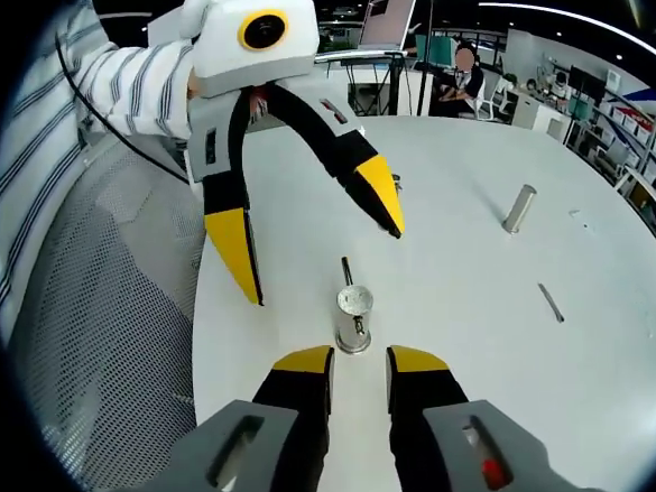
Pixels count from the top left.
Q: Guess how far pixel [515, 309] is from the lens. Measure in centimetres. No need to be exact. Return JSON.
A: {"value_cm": 17}
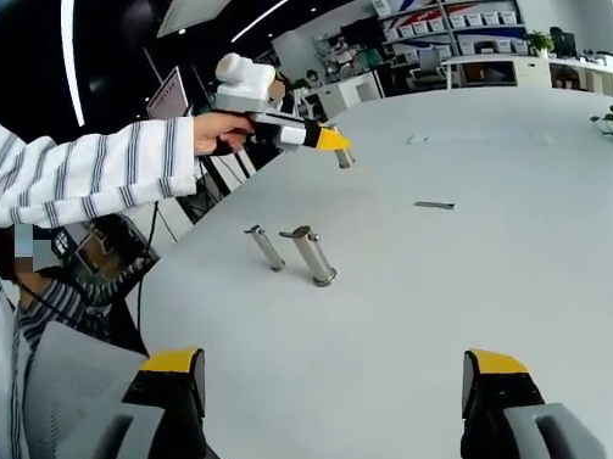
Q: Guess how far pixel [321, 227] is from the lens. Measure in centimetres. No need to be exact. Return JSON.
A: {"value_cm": 36}
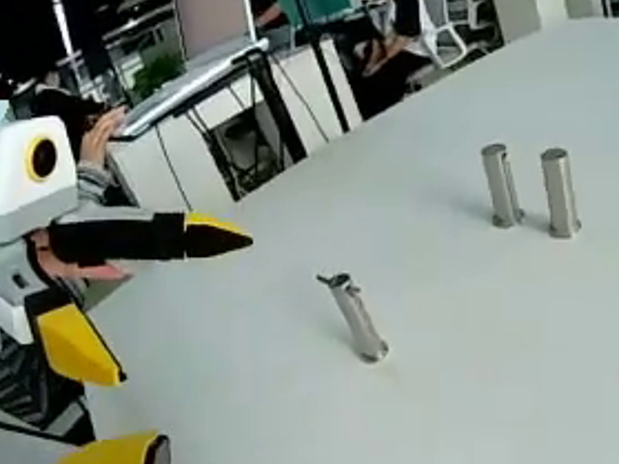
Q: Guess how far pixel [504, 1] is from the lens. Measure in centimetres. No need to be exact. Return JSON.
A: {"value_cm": 307}
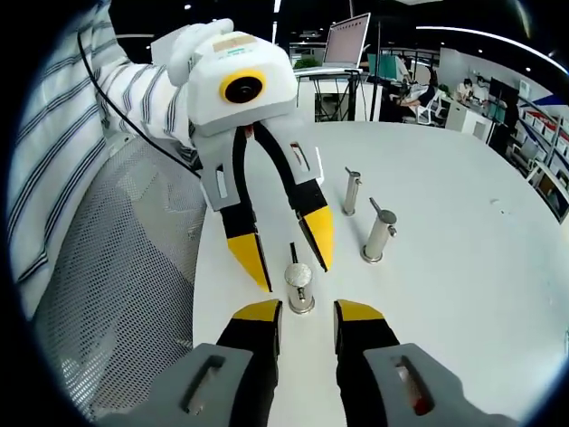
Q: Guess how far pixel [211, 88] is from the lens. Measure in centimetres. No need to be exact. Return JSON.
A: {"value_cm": 9}
